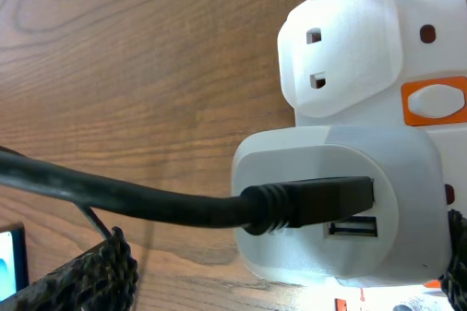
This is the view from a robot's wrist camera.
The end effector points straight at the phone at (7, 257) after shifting 11 inches to the left and 6 inches down.
